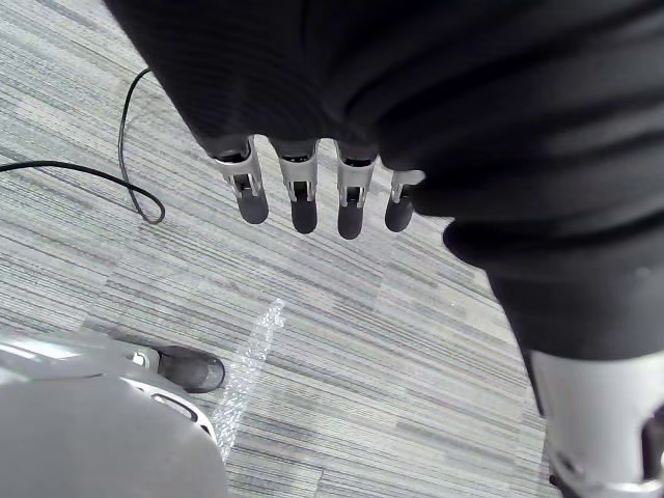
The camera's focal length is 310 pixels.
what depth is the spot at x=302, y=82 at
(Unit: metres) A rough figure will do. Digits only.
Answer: 0.07
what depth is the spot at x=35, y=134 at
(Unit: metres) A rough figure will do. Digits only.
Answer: 0.50
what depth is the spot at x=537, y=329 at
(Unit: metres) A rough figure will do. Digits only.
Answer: 0.07
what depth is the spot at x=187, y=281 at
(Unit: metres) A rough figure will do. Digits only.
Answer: 0.56
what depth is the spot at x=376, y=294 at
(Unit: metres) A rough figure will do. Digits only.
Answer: 0.70
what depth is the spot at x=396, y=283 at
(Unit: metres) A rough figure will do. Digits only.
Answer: 0.72
